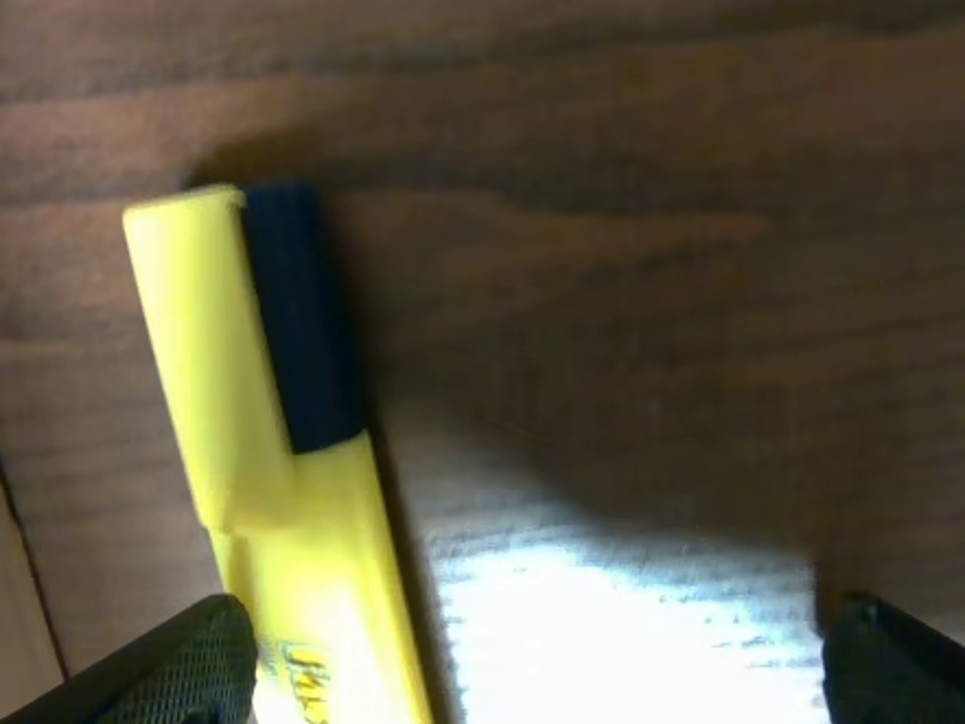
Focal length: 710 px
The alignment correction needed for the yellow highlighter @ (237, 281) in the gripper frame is 0.04 m left and 0.05 m up.
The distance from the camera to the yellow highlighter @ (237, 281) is 0.09 m.
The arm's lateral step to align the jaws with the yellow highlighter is 0.04 m left.
